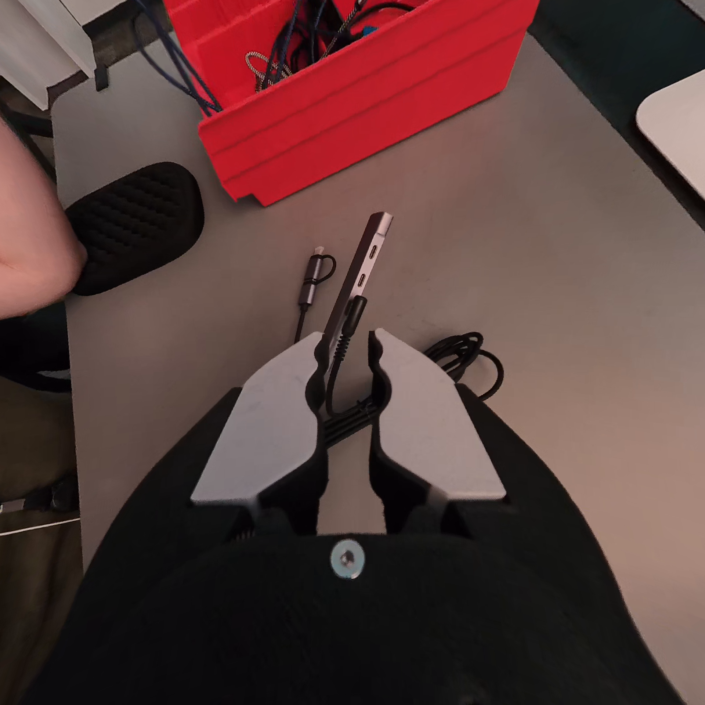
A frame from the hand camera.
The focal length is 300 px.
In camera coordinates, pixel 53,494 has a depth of 10.7 in.
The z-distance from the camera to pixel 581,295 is 9.2 in.
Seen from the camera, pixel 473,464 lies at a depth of 2.8 in.
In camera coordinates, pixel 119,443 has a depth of 11.2 in.
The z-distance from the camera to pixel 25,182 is 9.8 in.
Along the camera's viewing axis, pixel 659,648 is 7.0 in out.
